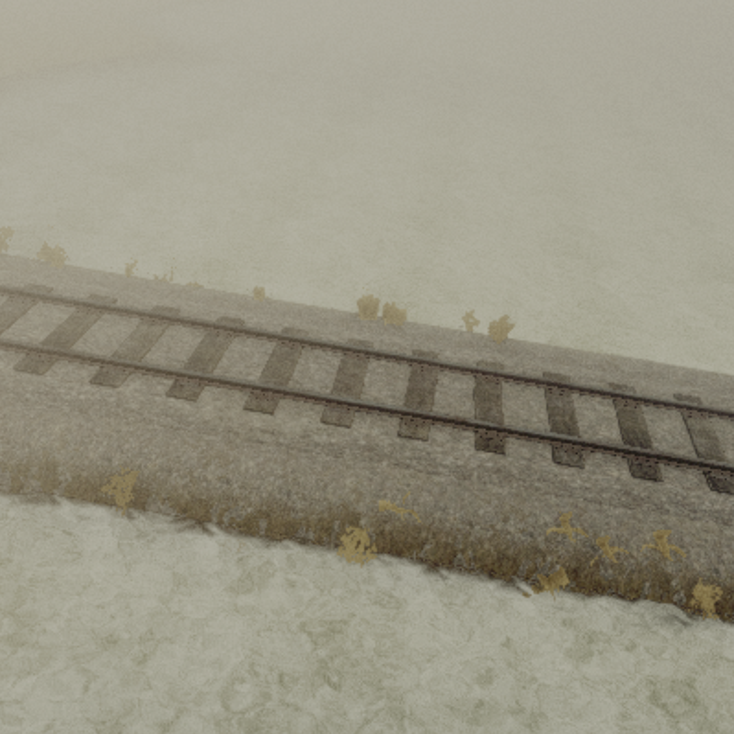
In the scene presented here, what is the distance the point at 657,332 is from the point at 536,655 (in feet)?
34.1

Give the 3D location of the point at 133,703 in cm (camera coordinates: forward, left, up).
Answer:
(881, 300, -432)

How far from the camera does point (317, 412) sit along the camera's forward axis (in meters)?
11.1

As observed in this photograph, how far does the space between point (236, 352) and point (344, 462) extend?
3.44 m

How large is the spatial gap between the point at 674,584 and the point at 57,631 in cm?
920

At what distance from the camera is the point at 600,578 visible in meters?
9.60

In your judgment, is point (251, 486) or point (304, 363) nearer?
point (251, 486)

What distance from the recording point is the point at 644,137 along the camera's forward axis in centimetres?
3029

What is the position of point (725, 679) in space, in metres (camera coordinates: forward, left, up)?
(9.33, -5.53, -4.72)

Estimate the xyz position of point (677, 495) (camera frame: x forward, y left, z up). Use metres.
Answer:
(10.27, -5.47, -2.21)

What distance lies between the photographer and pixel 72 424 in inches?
424

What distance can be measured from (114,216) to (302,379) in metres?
10.4

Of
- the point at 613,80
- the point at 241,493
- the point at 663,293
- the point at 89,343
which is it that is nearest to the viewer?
the point at 241,493

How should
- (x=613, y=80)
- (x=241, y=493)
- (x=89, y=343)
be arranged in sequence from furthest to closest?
1. (x=613, y=80)
2. (x=89, y=343)
3. (x=241, y=493)

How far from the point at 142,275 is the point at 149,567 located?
872 cm

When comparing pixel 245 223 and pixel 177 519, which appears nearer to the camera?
pixel 177 519

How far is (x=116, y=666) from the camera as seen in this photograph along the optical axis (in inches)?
360

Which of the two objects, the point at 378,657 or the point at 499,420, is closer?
the point at 378,657

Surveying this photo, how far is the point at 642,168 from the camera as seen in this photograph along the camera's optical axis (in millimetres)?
26566

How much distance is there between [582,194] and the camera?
23.6 m

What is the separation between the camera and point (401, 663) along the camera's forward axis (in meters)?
9.32

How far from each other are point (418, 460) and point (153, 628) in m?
4.61

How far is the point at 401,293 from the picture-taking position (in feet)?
54.8
